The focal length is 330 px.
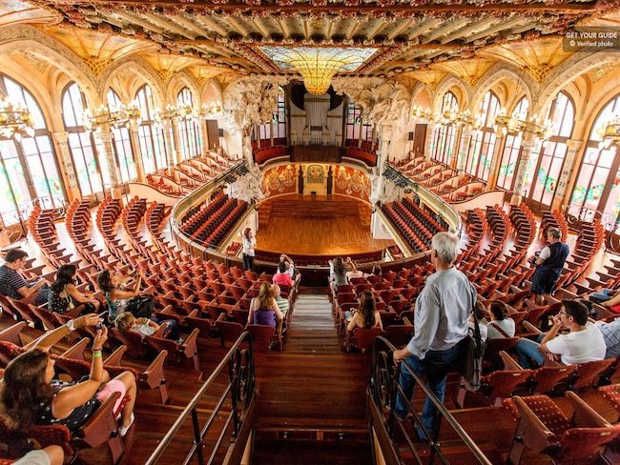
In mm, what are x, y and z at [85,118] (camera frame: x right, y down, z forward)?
(-7564, -3838, 11062)

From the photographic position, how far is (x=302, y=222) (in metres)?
21.3

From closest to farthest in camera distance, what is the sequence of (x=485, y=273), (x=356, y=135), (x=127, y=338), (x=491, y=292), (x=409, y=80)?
(x=127, y=338)
(x=491, y=292)
(x=485, y=273)
(x=409, y=80)
(x=356, y=135)

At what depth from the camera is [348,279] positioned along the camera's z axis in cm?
678

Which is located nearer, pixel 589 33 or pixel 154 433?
pixel 154 433

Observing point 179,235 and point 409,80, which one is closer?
point 179,235

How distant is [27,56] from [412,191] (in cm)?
1677

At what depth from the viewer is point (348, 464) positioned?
3.10 metres

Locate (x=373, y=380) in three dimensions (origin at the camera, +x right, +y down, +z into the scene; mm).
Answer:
(598, 1399, 3100)

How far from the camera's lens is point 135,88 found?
57.7 ft

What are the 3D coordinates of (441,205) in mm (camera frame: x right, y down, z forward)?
(5318, -1102, 13320)

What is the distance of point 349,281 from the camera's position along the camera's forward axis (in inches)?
264

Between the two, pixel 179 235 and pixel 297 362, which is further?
pixel 179 235

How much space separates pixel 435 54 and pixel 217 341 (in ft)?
32.1

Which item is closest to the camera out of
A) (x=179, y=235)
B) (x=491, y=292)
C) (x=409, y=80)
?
(x=491, y=292)

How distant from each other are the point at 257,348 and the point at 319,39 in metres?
6.60

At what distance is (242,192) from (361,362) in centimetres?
1658

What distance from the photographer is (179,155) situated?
18.9m

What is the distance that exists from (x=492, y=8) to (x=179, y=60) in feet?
46.6

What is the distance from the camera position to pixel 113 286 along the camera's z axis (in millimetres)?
3955

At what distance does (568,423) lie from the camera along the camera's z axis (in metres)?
2.33

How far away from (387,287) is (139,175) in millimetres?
15558

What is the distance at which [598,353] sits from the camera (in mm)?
2844
